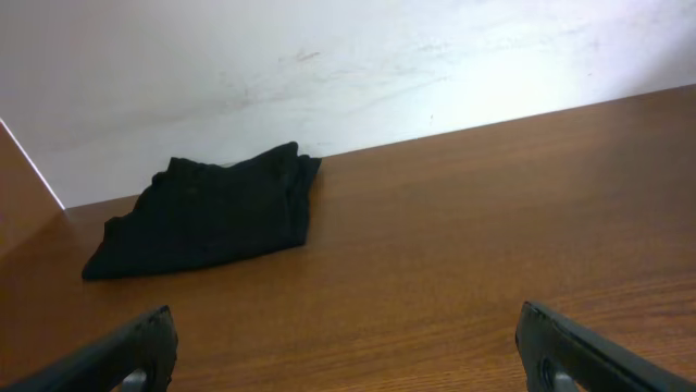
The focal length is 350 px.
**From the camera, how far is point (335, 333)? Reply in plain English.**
About 307mm.

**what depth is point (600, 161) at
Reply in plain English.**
Depth: 454mm.

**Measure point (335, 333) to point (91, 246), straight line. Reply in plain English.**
They're about 441mm apart.

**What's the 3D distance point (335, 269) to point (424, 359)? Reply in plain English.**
About 139mm, straight-line.

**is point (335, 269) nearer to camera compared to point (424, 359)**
No

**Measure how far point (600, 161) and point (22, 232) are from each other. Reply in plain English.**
~893mm

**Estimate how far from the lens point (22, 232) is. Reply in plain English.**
Maybe 588mm.

